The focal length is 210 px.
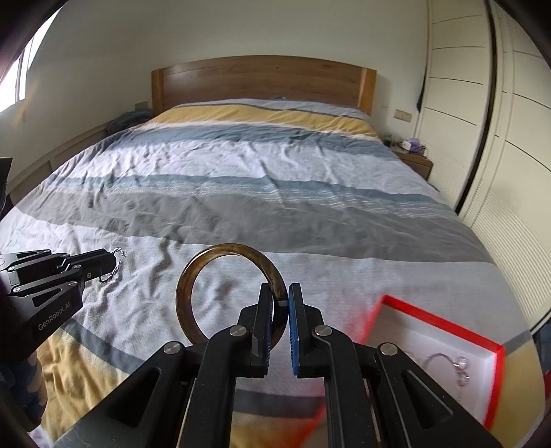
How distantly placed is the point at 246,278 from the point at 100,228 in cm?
31.9

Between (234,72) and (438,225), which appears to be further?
(234,72)

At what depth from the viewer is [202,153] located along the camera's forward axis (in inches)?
25.06

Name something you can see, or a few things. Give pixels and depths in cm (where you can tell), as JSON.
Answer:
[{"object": "silver bangle", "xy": [117, 264]}, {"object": "box", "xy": [444, 322], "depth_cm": 16.9}, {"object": "bed", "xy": [275, 207], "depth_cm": 38.6}, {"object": "nightstand", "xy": [414, 162], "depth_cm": 128.5}, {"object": "beaded chain", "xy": [459, 365]}, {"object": "brown translucent bangle", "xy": [193, 276]}]

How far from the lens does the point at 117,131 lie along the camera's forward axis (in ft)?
4.119

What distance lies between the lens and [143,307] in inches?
8.17

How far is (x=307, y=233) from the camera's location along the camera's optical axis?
32.8 cm

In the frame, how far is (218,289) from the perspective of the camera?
24.0 centimetres

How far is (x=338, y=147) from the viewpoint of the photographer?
799 millimetres

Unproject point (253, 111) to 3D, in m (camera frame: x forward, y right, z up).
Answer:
(1.120, -0.164, 0.746)

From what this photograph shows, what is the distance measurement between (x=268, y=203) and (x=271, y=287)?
29.3cm

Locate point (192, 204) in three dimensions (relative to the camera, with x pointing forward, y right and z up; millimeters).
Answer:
(383, -169, 58)

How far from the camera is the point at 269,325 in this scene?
0.089 meters

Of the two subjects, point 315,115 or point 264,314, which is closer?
point 264,314

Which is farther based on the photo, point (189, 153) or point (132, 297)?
point (189, 153)

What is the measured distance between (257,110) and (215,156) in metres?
0.718

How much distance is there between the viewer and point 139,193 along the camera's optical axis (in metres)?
0.413

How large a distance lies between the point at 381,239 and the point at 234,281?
0.242 metres
